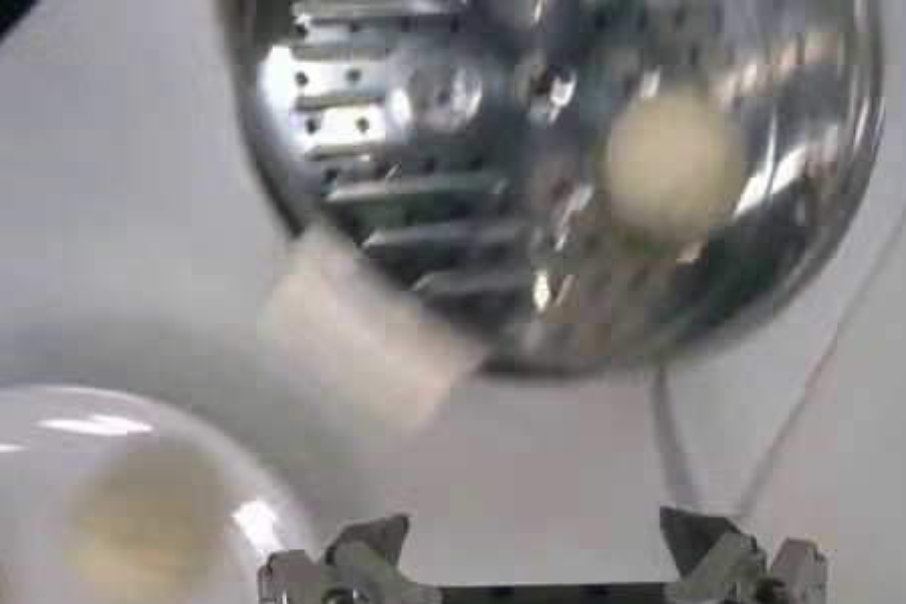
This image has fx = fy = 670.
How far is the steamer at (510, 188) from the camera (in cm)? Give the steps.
Physical size ≈ 27.2 cm
Endpoints: (267, 188), (866, 188)
Apparent size = 866 - 267 = 599 px
Distance = focal length × physical size / apparent size = 670 × 27.2 / 599 = 30.4 cm
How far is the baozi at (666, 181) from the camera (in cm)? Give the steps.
Physical size ≈ 6.9 cm
Endpoints: (645, 234), (700, 97)
Apparent size = √((700 - 645)² + (234 - 97)²) = 148 px
Distance = focal length × physical size / apparent size = 670 × 6.9 / 148 = 31.2 cm
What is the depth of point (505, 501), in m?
0.48
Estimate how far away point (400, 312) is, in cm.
25.6
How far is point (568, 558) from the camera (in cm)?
49.4
